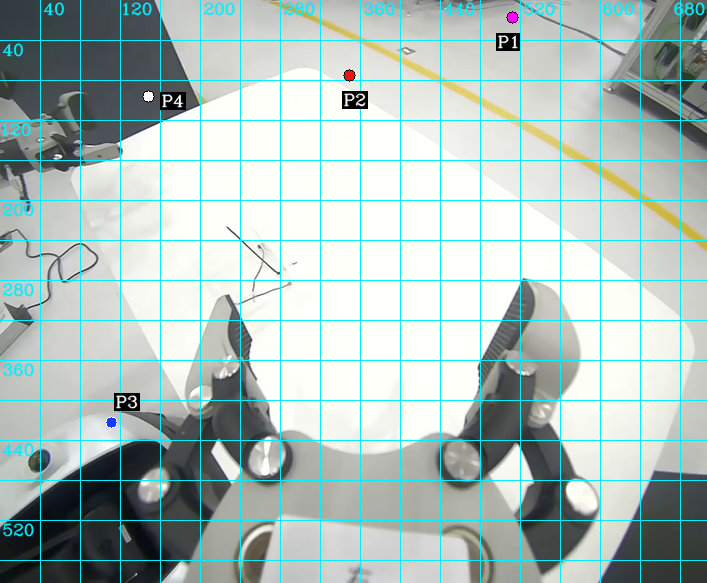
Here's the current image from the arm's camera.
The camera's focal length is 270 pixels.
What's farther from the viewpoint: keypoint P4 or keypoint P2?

It's keypoint P2.

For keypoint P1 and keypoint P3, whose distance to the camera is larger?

Keypoint P1 is deeper.

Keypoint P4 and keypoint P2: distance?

Close to 4.5ft.

